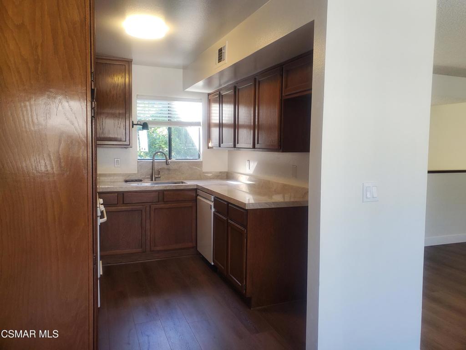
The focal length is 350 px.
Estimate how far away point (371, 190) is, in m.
2.08
